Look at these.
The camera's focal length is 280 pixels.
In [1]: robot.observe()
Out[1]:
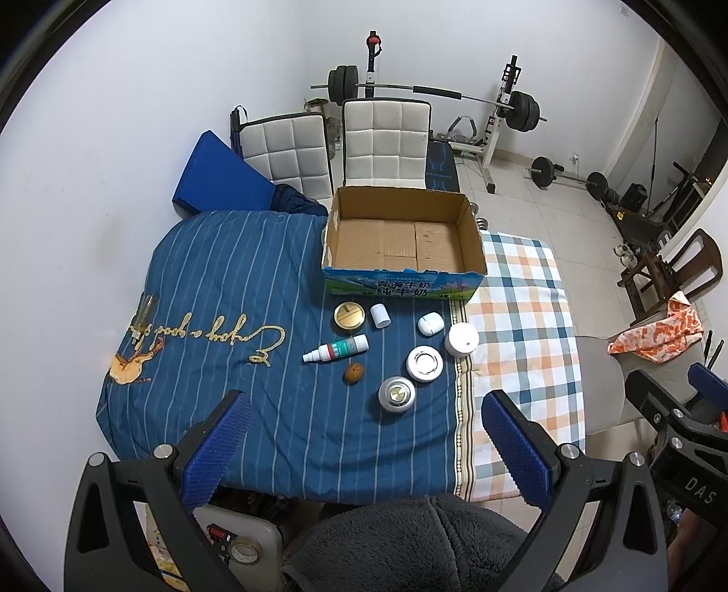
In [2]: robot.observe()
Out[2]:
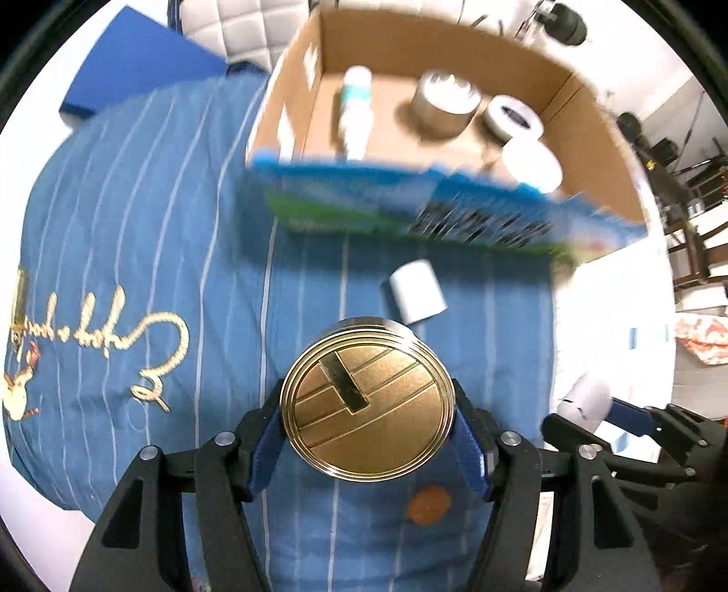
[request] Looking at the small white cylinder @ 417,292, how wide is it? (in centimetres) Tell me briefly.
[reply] Something like 3.8 cm.
